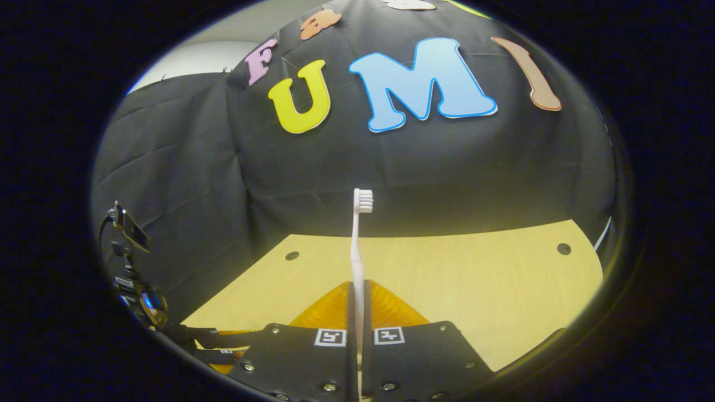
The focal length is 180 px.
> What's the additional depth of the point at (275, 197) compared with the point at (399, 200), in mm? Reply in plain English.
Close to 263 mm.
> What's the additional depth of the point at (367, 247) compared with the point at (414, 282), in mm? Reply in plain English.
Close to 188 mm.
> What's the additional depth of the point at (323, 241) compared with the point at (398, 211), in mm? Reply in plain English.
Close to 103 mm.
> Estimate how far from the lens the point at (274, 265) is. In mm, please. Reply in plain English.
527 mm.
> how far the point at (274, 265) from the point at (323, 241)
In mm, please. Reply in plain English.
About 203 mm apart.
